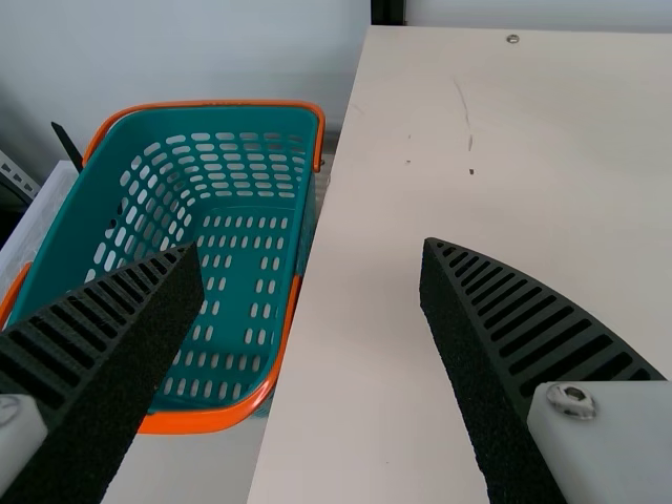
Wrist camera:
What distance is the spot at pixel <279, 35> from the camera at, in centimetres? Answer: 59.4
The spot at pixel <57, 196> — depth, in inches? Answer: 31.3
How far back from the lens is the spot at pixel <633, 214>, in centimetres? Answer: 33.9
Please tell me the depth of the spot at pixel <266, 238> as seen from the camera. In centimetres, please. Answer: 63.0
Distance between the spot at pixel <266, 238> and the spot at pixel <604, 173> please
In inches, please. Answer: 17.4
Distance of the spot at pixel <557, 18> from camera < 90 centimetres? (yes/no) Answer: yes
